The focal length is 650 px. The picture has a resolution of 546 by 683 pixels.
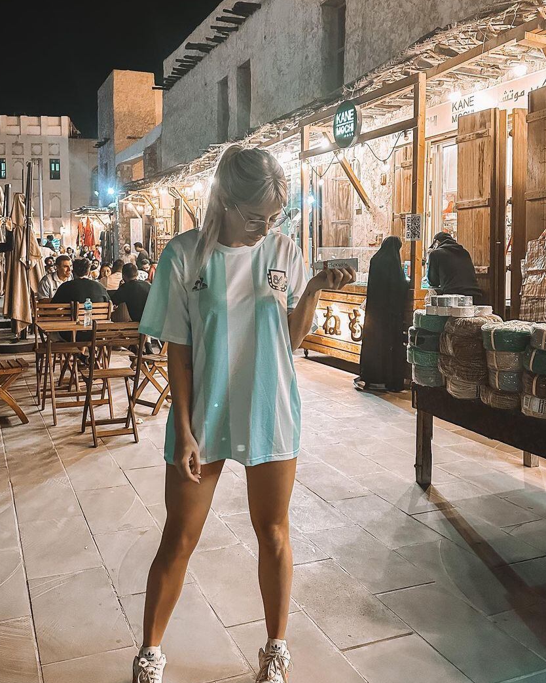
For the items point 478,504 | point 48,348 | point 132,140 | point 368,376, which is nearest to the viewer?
point 478,504

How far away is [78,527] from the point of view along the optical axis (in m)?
4.00

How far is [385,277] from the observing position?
299 inches

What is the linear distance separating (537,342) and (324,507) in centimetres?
176

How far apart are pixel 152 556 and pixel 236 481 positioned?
1256mm

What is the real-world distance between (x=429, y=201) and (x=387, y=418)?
4.57m

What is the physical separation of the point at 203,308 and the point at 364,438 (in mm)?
3930

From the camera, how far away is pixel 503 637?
285 centimetres

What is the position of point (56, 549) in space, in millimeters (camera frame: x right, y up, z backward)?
(-1201, -1147, -3702)

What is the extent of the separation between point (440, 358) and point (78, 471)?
2873 millimetres

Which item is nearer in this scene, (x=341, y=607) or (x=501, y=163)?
(x=341, y=607)

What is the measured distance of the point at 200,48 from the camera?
56.9ft

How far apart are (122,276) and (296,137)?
4221 millimetres

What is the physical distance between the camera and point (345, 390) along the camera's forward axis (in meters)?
7.83

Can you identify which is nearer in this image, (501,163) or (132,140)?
(501,163)

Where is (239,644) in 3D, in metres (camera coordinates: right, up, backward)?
(-0.14, -1.25, -2.79)

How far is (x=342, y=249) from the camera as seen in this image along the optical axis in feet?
38.4

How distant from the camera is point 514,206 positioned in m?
7.11

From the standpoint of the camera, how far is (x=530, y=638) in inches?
112

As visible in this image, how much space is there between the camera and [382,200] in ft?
35.9

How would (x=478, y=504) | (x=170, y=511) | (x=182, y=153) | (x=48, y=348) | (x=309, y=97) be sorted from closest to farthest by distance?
(x=170, y=511)
(x=478, y=504)
(x=48, y=348)
(x=309, y=97)
(x=182, y=153)

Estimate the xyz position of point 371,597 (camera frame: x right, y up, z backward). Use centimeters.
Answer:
(46, -120, -316)

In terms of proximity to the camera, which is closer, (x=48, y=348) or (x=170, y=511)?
(x=170, y=511)
